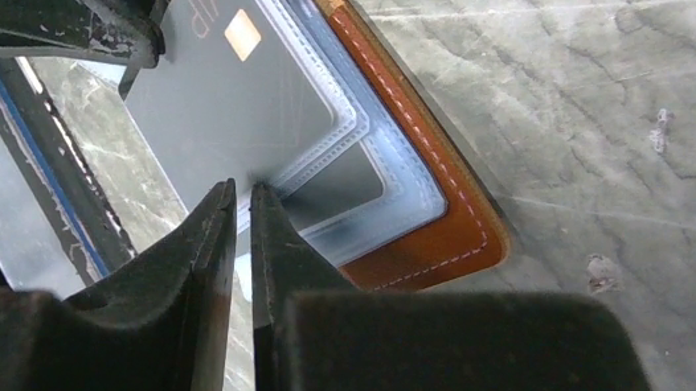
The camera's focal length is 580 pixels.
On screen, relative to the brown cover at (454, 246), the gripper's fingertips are higher.
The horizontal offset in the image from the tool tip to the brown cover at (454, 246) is 4.4 centimetres to the right.
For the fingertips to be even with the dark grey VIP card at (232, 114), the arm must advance 1.4 centimetres.
